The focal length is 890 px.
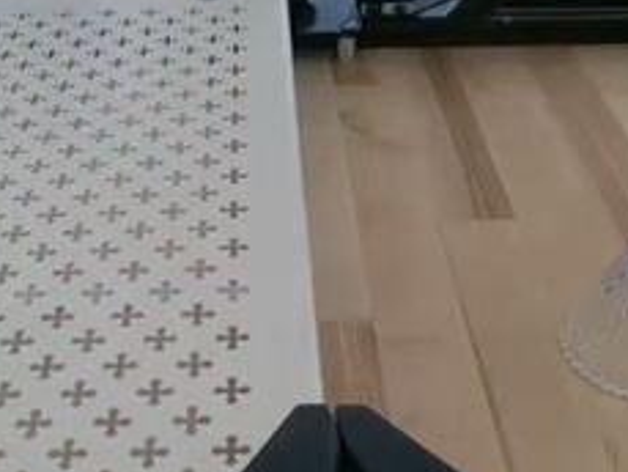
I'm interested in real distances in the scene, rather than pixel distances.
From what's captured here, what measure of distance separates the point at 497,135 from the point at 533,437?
0.258m

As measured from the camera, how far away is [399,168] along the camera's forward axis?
558mm

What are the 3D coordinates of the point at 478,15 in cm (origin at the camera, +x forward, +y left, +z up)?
(68.7, -12.1, 16.4)

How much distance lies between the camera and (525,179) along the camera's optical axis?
21.70 inches

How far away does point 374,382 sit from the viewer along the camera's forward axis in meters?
0.410

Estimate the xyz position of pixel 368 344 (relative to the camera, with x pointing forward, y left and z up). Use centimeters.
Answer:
(43.1, -2.6, -5.3)

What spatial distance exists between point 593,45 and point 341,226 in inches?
12.11

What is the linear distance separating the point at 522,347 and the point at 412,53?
0.320 m

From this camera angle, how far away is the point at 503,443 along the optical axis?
1.257ft

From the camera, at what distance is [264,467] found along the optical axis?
86 mm

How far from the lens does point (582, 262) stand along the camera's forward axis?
1.594ft

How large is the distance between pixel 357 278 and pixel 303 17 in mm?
282

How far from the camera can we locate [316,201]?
0.533m

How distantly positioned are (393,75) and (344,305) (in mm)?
257

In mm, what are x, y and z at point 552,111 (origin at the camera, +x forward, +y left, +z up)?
(618, -159, 83)

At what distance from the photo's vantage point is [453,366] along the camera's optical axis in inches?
16.53

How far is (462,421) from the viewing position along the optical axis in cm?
39.3
